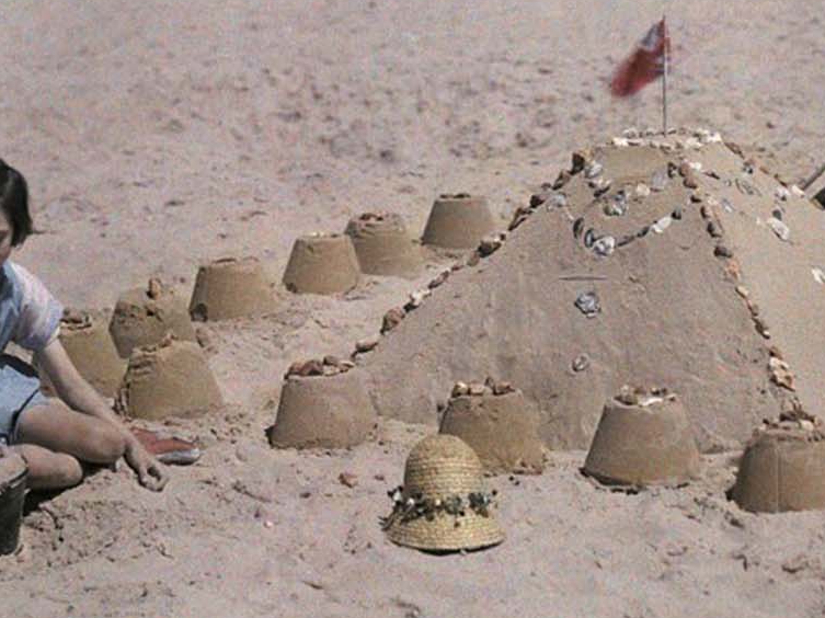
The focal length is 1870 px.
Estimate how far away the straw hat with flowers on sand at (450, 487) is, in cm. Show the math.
Opposite edges: (383, 526), (502, 526)
True span ≈ 28.2 cm
Span in the image = 502 - 383 = 119 px
Depth = focal length × true span / span in the image = 1870 × 28.2 / 119 = 443.1 cm
